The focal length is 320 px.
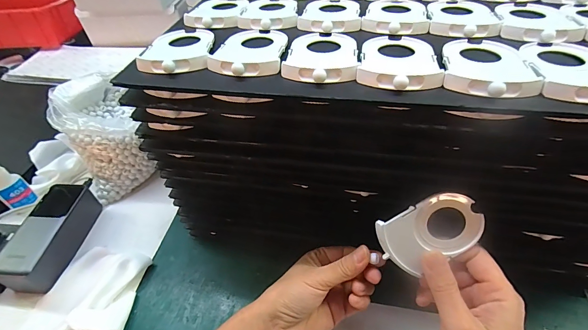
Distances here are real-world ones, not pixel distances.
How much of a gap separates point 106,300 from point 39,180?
0.261 m

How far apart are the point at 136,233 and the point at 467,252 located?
388mm

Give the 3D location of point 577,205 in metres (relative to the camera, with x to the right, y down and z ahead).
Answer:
(0.234, 0.033, 0.268)

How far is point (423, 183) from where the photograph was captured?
28.3cm

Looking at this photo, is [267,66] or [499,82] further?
[267,66]

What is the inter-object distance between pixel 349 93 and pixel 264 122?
0.078 metres

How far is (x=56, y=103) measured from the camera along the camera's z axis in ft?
1.417

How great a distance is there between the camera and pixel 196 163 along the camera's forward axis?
12.44 inches

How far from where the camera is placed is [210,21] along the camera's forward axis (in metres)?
0.313

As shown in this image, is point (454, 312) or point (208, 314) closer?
point (454, 312)

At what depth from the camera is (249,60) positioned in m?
0.248

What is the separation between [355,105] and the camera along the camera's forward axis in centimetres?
24.1

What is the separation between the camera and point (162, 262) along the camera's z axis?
396 mm

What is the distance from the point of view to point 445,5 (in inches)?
12.70

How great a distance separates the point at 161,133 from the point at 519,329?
329 millimetres

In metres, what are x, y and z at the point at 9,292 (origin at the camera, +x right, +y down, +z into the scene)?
(-0.340, 0.153, 0.371)

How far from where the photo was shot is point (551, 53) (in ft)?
0.811

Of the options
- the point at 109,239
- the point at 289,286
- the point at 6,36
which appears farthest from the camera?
the point at 6,36

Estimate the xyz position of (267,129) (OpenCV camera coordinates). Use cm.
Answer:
(-2.3, -3.1, 27.3)

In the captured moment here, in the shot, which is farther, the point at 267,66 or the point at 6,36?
the point at 6,36

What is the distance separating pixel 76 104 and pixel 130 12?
33.8 centimetres

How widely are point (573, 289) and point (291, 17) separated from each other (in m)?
0.409

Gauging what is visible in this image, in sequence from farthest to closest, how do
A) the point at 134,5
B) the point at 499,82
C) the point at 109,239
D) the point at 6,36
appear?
the point at 6,36 → the point at 134,5 → the point at 109,239 → the point at 499,82
